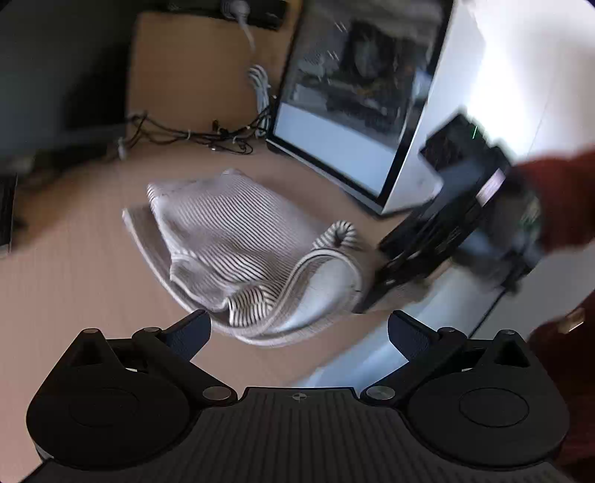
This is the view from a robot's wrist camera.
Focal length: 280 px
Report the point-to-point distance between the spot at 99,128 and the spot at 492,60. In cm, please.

67.4 cm

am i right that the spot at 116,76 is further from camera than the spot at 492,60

No

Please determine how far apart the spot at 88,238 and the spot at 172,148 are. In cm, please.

30.5 cm

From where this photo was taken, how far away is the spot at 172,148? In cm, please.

49.8 cm

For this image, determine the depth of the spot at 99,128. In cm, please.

26.7 cm

